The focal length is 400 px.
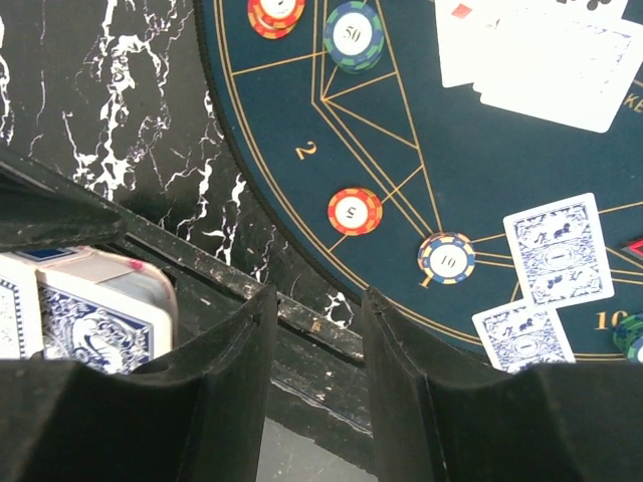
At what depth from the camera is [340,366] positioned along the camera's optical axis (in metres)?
0.405

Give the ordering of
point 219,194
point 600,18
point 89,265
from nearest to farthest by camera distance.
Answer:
point 89,265 → point 600,18 → point 219,194

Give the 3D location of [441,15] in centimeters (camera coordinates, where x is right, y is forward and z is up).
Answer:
(8.3, 27.1, 15.9)

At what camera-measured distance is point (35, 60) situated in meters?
0.364

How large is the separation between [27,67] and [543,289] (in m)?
0.504

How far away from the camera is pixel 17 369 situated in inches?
1.32

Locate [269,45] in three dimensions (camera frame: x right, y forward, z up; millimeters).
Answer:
(-41, 305, 155)

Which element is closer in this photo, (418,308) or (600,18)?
(600,18)

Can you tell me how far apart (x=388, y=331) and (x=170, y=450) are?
0.059m

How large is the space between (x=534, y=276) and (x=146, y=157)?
14.16 inches

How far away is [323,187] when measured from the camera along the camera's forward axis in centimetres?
33.5

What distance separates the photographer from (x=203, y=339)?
0.094 meters

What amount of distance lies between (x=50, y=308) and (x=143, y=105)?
0.301 m

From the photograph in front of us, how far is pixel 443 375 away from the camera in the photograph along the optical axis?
0.070 meters

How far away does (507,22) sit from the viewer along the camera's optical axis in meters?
0.263

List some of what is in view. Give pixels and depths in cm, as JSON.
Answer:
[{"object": "box", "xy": [90, 316], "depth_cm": 10.2}]

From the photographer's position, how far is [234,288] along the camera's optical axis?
40.6 cm

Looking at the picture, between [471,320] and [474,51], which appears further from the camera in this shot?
[471,320]
